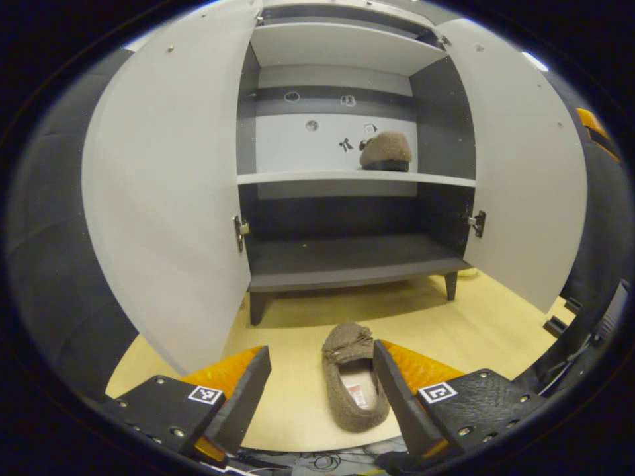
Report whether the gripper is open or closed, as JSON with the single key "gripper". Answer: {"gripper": "open"}
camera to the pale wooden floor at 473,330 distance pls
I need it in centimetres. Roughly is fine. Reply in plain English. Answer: About 36 centimetres from the camera.
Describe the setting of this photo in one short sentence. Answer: An open cabinet with white doors stands on a pale yellowish, wood-like floor.
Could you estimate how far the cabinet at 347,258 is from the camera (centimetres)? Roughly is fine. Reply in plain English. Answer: It's 46 centimetres away.
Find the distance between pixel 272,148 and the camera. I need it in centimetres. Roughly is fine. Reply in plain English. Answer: Close to 54 centimetres.
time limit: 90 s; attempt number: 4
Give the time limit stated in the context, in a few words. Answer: 90 seconds
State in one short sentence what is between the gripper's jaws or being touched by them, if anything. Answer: A fuzzy brown slipper-like shoe is at the gripper's jaws.
